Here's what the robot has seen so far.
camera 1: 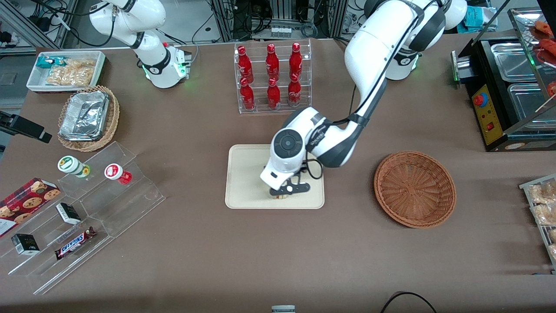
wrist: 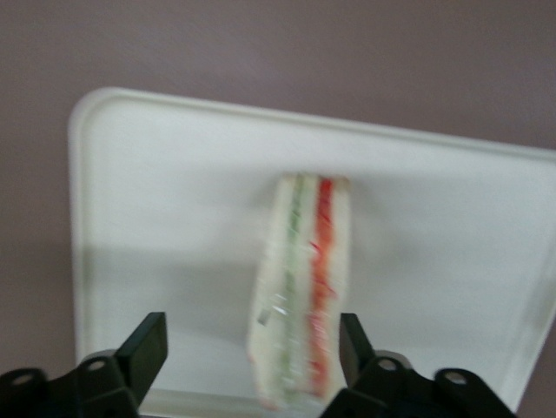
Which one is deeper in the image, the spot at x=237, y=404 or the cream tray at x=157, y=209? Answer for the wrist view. spot at x=237, y=404
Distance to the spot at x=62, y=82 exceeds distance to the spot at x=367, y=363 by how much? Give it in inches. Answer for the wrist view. 4.7
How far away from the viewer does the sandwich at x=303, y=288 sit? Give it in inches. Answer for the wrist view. 8.2
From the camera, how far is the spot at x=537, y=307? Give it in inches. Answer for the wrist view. 11.0
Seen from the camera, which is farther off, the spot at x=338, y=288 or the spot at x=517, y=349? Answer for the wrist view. spot at x=517, y=349
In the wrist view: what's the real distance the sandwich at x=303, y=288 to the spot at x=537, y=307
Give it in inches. 8.5
